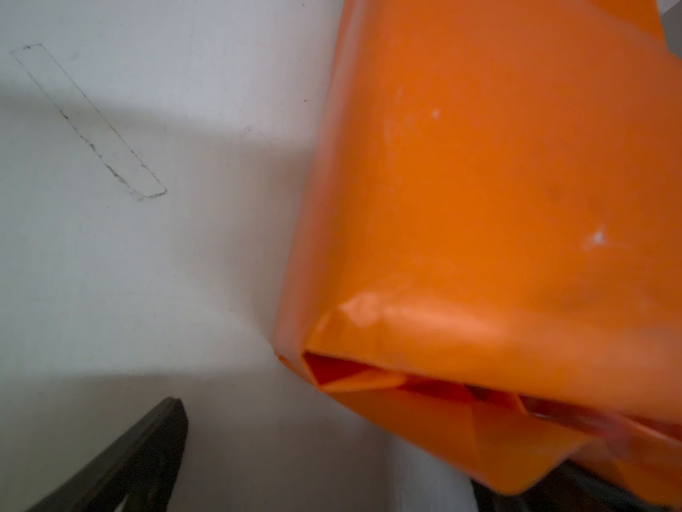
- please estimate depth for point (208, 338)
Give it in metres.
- 0.106 m, roughly.
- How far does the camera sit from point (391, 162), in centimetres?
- Estimated at 6.2 cm.
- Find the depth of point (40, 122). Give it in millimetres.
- The camera is 109 mm from point (40, 122).
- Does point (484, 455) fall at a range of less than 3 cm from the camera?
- no
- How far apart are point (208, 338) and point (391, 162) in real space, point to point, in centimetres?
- My estimate is 9.0 cm.
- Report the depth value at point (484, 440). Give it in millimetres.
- 67 mm, roughly.
